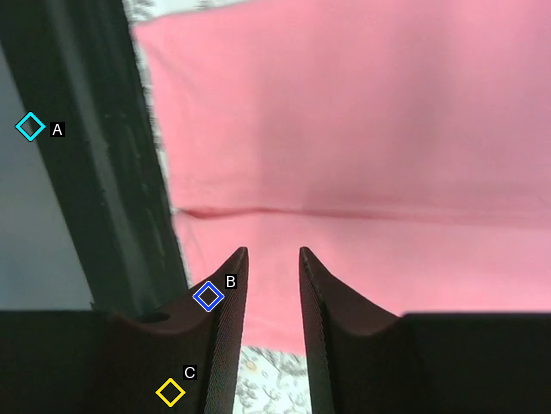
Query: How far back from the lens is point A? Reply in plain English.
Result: About 26.4 centimeters from the camera.
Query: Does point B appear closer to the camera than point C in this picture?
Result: no
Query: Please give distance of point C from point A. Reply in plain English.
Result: Roughly 29.2 centimeters.
